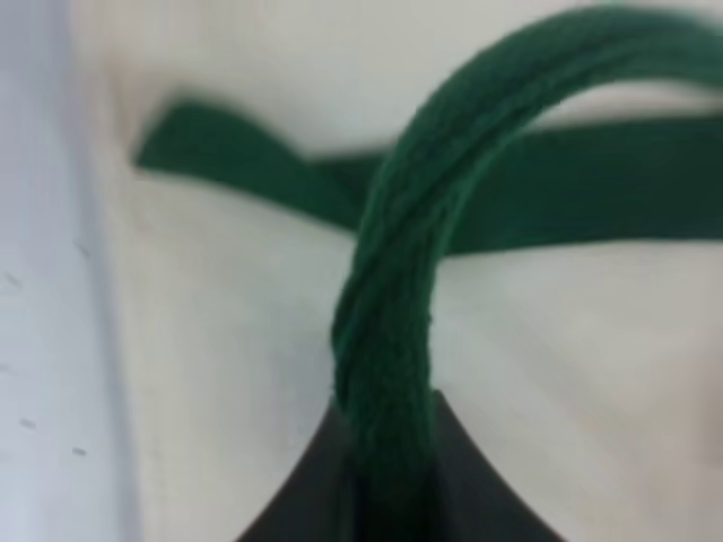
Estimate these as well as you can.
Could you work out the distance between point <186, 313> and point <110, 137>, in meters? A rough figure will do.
0.08 meters
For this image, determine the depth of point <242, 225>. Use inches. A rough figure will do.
11 inches
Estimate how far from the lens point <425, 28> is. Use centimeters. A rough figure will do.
27 centimeters
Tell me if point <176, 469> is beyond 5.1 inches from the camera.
yes
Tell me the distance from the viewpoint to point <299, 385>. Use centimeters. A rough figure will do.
29 centimeters
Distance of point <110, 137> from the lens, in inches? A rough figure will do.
11 inches
